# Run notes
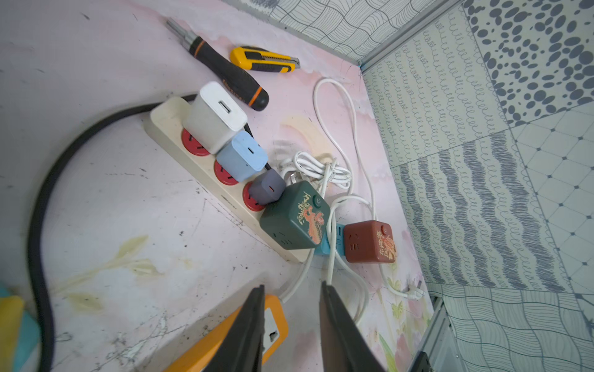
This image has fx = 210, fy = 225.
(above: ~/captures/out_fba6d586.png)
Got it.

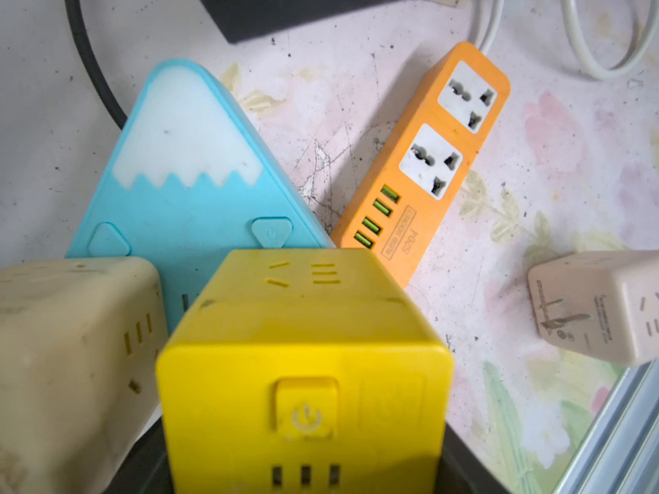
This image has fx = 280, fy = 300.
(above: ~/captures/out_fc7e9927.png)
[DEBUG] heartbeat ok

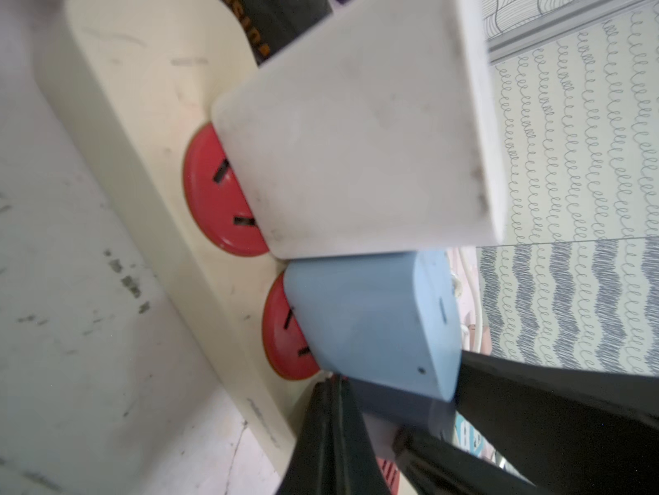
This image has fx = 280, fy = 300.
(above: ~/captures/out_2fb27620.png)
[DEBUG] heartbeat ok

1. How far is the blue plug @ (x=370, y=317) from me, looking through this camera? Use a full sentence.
The blue plug @ (x=370, y=317) has a depth from the camera of 2.8 inches.
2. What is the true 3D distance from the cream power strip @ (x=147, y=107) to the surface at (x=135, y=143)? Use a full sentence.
The distance separating the cream power strip @ (x=147, y=107) and the surface at (x=135, y=143) is roughly 0.3 inches.
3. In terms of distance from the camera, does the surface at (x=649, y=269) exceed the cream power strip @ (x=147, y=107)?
yep
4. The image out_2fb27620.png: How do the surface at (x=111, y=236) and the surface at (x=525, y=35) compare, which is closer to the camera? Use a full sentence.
Comparing the surface at (x=111, y=236) and the surface at (x=525, y=35), the smaller distance from the camera belongs to the surface at (x=111, y=236).
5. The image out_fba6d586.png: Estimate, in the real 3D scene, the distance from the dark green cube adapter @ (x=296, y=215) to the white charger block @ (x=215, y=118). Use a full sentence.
distance from the dark green cube adapter @ (x=296, y=215) to the white charger block @ (x=215, y=118) is roughly 4.7 inches
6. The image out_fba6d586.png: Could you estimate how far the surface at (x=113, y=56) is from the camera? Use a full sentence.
Seen from the camera, the surface at (x=113, y=56) lies at a depth of 8.9 inches.
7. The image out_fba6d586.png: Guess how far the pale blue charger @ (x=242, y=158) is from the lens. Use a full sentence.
The pale blue charger @ (x=242, y=158) is at a depth of 8.5 inches.
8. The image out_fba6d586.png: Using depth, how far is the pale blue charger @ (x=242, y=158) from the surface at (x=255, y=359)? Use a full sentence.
The pale blue charger @ (x=242, y=158) and the surface at (x=255, y=359) sit about 6.5 inches from each other.
